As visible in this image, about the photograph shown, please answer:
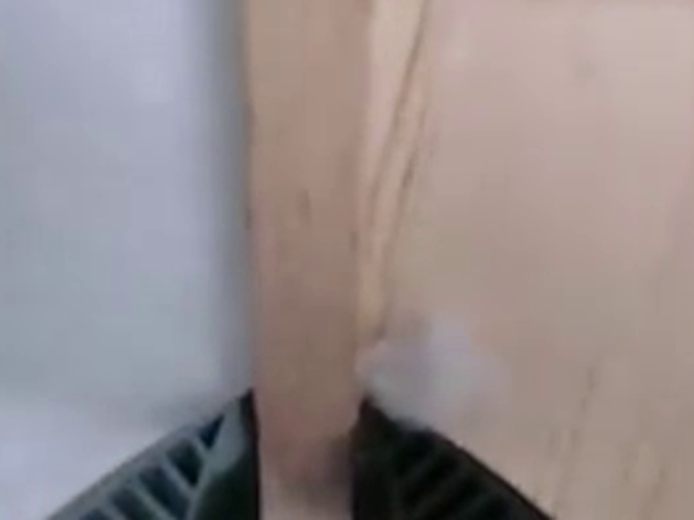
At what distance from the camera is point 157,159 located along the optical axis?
0.343ft

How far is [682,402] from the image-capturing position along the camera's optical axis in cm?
12.3

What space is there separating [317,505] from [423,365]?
18mm

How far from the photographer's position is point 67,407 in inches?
4.78

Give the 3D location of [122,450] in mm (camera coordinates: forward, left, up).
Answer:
(125, 23, -20)

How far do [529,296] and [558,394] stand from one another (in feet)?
0.04

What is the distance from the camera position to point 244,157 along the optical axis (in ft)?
0.34

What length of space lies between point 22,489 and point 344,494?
0.04 metres

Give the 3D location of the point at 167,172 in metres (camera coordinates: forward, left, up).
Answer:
(0.106, 0.016, 0.008)

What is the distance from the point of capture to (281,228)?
0.11 metres

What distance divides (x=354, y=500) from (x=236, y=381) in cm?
1.7

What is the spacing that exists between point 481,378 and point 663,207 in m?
0.03

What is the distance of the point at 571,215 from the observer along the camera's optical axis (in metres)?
0.11

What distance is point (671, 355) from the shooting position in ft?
0.39

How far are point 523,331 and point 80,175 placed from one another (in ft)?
0.15

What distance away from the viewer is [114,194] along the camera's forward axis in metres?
0.11

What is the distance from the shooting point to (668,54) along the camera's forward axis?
0.10 meters

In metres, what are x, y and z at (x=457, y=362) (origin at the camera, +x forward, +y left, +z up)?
(0.122, -0.011, -0.011)
